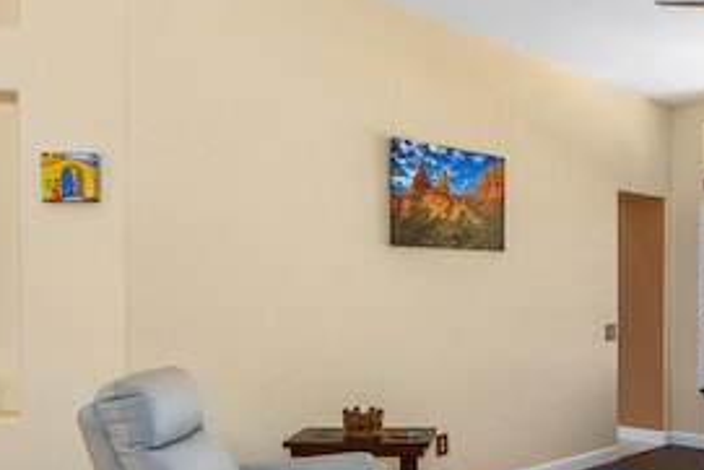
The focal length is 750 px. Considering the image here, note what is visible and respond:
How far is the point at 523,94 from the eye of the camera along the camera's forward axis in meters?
5.15

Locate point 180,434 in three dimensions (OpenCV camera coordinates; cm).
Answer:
(-60, 74, 293)

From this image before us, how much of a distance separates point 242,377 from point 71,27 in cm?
171

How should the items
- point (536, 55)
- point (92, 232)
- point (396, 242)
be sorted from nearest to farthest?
point (92, 232) < point (396, 242) < point (536, 55)

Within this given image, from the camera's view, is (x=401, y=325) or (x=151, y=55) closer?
(x=151, y=55)

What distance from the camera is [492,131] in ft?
16.2

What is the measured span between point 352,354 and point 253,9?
183cm

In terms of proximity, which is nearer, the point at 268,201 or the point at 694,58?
the point at 268,201

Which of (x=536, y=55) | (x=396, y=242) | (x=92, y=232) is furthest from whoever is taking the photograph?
(x=536, y=55)

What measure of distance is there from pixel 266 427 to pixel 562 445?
7.79 feet

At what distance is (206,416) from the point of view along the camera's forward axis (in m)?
3.76

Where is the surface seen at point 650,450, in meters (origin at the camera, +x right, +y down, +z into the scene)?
(2.50, 1.82, 5.85)

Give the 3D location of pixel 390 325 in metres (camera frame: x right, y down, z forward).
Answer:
(0.25, 0.53, 4.39)

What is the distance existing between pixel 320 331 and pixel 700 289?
11.6 feet

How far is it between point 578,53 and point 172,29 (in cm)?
267

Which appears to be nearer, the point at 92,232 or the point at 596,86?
the point at 92,232

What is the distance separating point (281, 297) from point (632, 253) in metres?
3.72

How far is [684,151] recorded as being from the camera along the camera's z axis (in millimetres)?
6103

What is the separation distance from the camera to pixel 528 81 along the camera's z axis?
519 cm

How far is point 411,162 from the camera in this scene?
4.49m

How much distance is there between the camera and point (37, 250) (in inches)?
143

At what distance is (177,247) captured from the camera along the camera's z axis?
374cm

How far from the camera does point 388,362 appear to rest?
435cm
